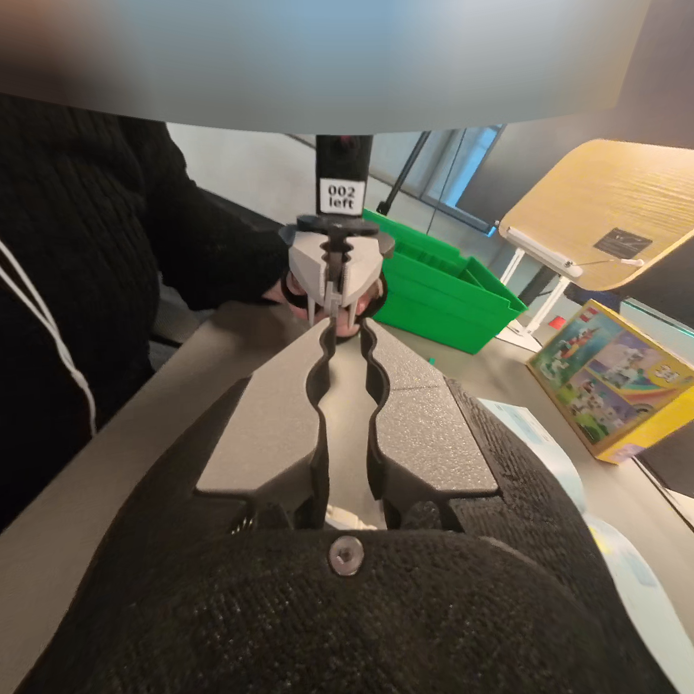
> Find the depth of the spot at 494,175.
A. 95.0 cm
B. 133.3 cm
B. 133.3 cm
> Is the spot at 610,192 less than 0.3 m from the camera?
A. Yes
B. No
B. No
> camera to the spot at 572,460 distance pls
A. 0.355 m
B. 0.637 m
A. 0.355 m
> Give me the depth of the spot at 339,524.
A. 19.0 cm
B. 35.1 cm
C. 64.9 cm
A. 19.0 cm
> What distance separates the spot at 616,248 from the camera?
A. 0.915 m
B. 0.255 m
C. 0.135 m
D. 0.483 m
D. 0.483 m
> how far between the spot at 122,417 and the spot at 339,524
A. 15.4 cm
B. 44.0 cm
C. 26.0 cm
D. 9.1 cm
A. 15.4 cm
